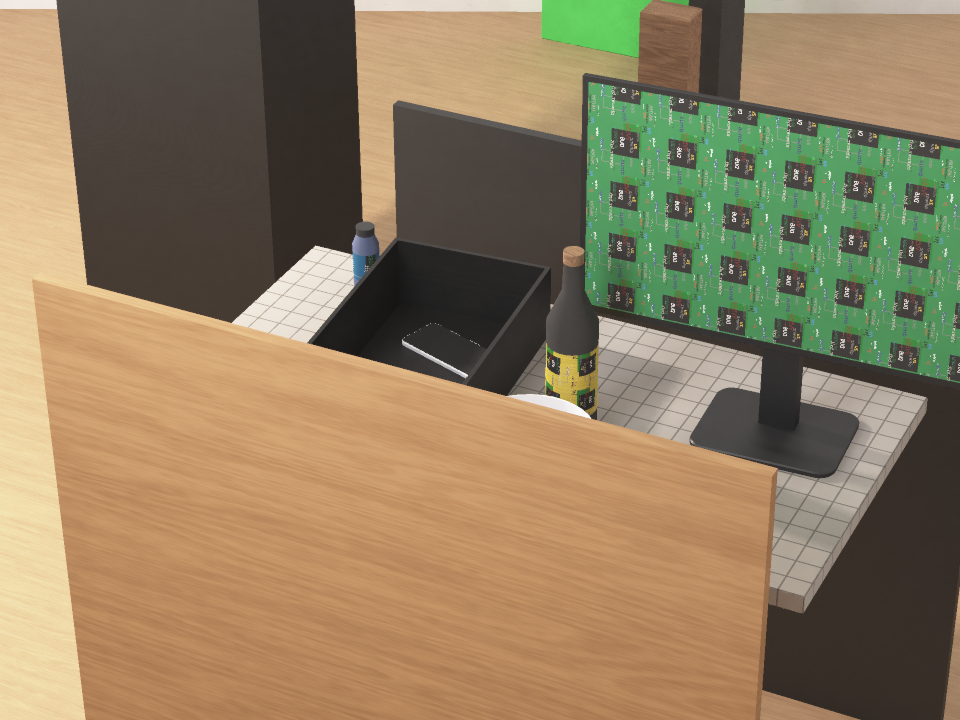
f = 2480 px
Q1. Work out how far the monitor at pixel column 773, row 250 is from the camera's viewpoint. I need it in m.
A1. approx. 3.48 m

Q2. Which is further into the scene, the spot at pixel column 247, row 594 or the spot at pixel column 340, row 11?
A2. the spot at pixel column 340, row 11

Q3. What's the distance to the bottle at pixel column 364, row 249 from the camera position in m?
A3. approx. 3.96 m

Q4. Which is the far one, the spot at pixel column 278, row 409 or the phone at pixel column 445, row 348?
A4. the phone at pixel column 445, row 348

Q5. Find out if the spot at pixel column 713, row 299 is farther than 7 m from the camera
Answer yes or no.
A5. no

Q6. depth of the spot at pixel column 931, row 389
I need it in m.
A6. approx. 4.08 m

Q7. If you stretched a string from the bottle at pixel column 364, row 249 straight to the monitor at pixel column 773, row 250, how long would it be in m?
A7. approx. 0.77 m

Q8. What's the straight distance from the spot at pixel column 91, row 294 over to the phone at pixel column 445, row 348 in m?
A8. approx. 0.67 m

